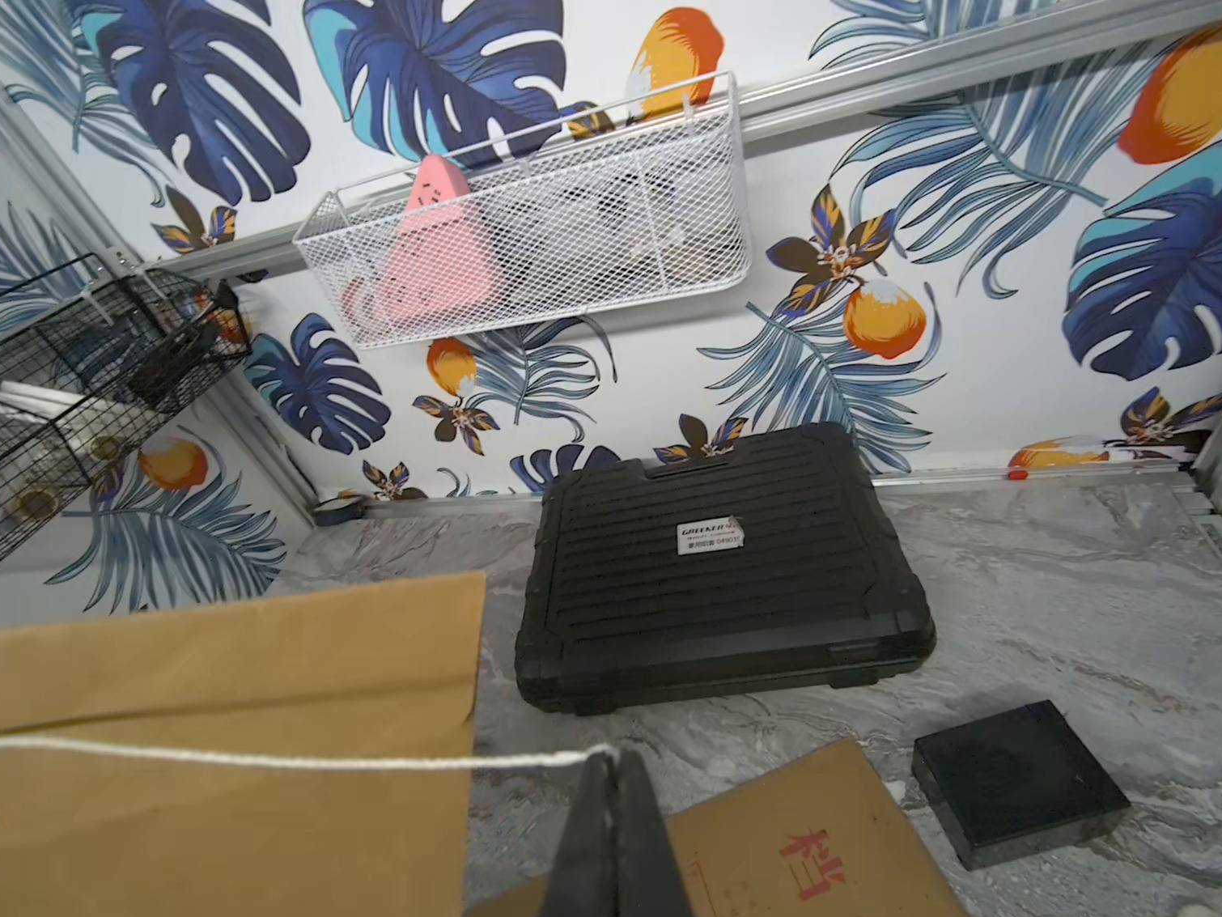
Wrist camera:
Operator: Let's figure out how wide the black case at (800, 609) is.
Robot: The span of the black case at (800, 609) from edge to edge is 25.8 cm.
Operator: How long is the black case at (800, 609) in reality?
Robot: The real-world length of the black case at (800, 609) comes to approximately 36.3 cm.
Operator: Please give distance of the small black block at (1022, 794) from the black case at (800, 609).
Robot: The actual distance between the small black block at (1022, 794) and the black case at (800, 609) is close to 18.3 cm.
